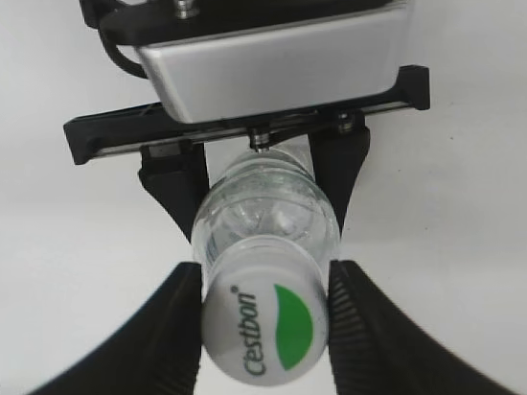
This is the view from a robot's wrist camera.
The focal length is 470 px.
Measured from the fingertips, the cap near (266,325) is 1.0 centimetres away.
